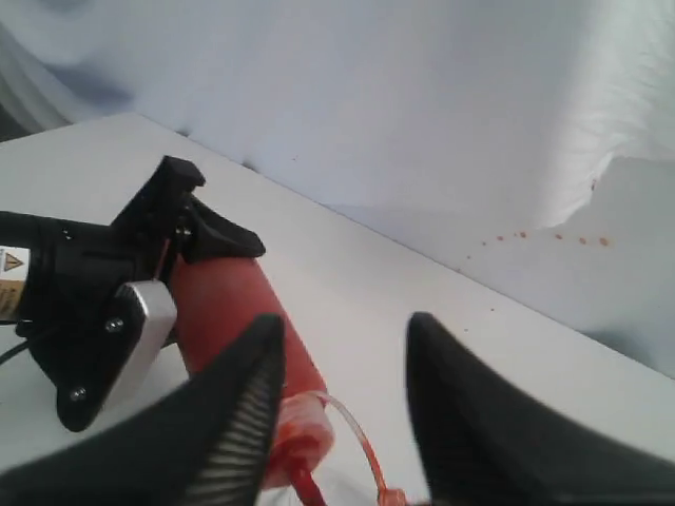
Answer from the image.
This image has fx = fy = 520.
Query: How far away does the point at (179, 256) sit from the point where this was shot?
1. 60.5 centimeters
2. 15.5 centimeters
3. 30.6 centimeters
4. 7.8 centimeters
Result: 3
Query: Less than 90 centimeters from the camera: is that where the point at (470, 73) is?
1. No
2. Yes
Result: 2
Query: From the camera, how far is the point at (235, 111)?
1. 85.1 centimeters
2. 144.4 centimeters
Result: 1
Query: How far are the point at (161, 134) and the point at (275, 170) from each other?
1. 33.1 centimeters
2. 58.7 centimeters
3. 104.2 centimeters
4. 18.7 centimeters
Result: 1
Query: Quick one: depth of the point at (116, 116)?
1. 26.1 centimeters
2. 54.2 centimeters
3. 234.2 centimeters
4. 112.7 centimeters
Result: 4
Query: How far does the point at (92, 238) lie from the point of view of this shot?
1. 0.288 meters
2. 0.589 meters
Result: 1
